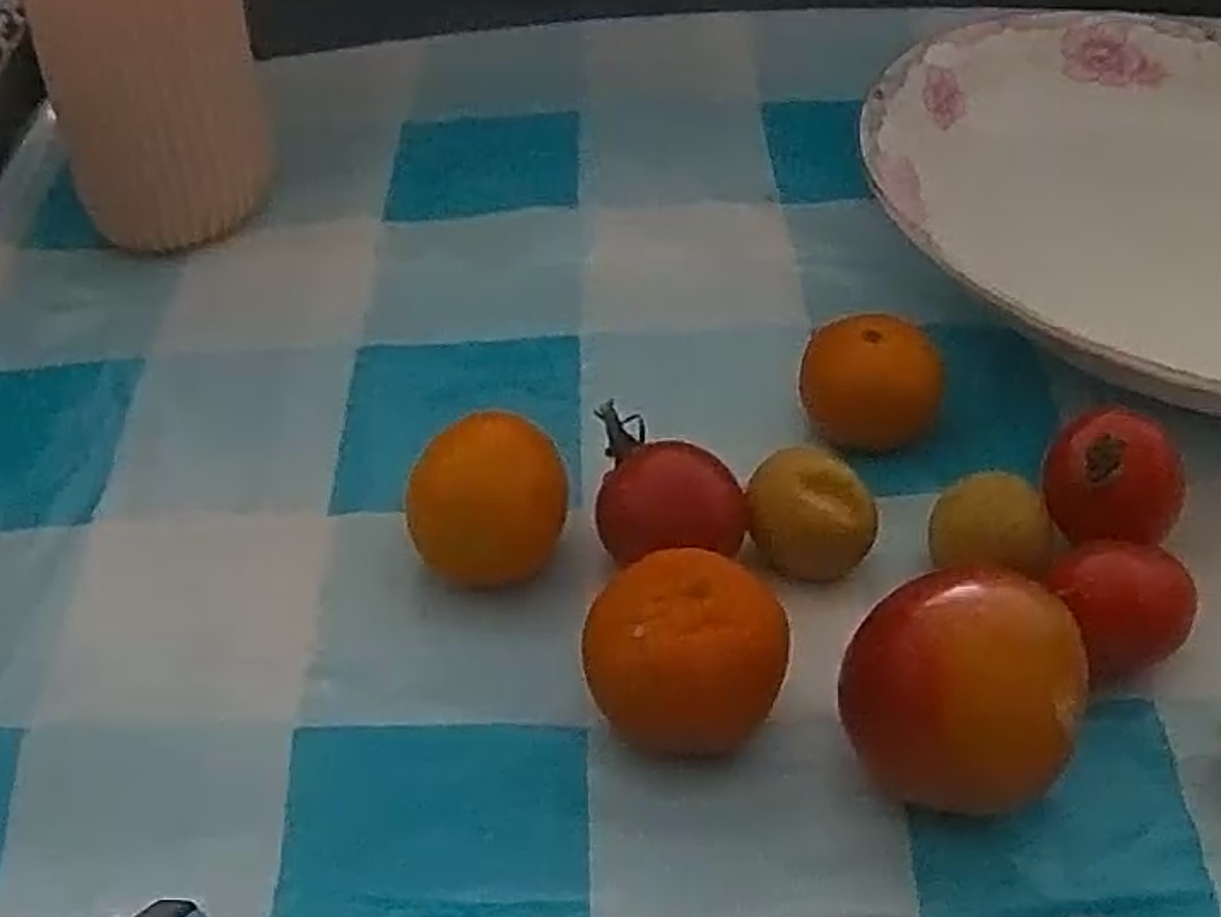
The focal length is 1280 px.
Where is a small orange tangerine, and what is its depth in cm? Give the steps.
Location: (686, 645)
Edges: (685, 548), (685, 757)
Size in the image = 757 - 548 = 209 px
Actual size ≈ 3.6 cm
Depth = focal length × actual size / size in the image = 1280 × 3.6 / 209 = 22.0 cm
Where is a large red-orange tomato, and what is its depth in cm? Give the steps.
Location: (970, 669)
Edges: (838, 692), (1088, 692)
Size in the image = 1088 - 838 = 250 px
Actual size ≈ 4.2 cm
Depth = focal length × actual size / size in the image = 1280 × 4.2 / 250 = 21.5 cm
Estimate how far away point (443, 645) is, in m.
0.247
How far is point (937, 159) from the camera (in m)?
0.323
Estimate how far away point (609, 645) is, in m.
0.218
